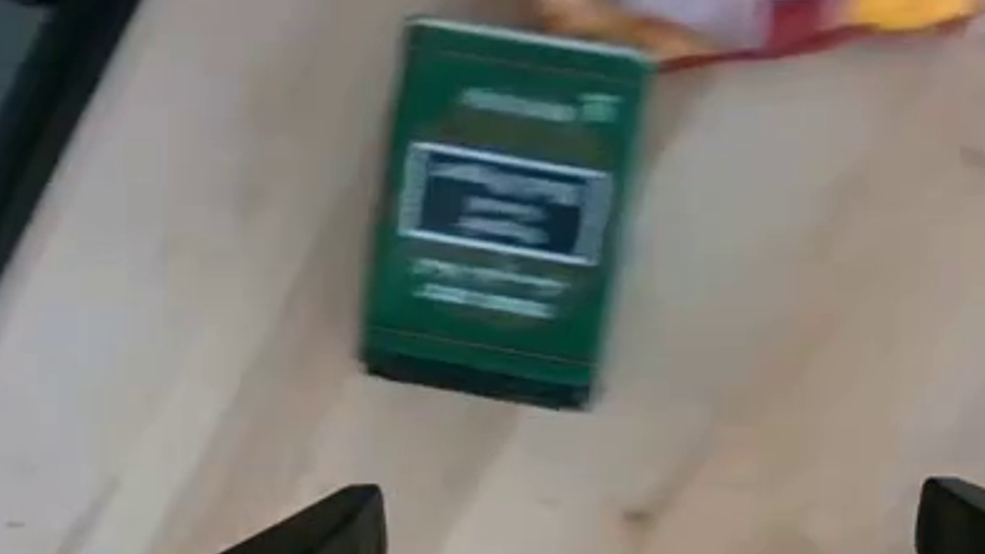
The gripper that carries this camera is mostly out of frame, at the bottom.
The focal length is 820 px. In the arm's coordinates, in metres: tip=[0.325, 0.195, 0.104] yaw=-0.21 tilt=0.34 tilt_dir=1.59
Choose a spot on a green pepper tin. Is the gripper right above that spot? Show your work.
Green pepper tin: at (517, 109)
Spot straight below the gripper: (667, 446)
Gap right in the picture ≈ -0.034 m
Gap up in the picture ≈ 0.079 m
Picture right, in the arm's axes = (cos(yaw), sin(yaw)) = (cos(-0.21), sin(-0.21)) = (0.978, -0.208)
Picture up, in the arm's axes = (-sin(yaw), cos(yaw)) = (0.208, 0.978)
Move = gap right × picture right + gap up × picture up = -0.034 × (0.978, -0.208) + 0.079 × (0.208, 0.978) = (-0.017, 0.084) m
Target = tip + move = (0.325, 0.195) + (-0.017, 0.084) = (0.308, 0.279) m
Distance to move = √((-0.017)² + 0.084²) = 0.086 m
Lined up (within 0.02 m)? 0.086 ≥ 0.02, so no
